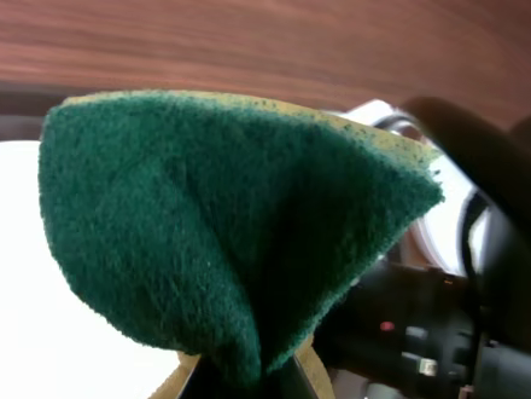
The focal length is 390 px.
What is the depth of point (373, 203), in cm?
6.6
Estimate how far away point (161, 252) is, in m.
0.071
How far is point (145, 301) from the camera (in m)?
0.074
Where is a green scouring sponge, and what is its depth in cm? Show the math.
Location: (227, 200)
Endpoints: (39, 176), (357, 275)
Apparent size = √((357 - 39)² + (275 - 176)²) = 333 px
Physical size ≈ 6.3 cm
Distance from the camera = focal length × physical size / apparent size = 390 × 6.3 / 333 = 7.4 cm
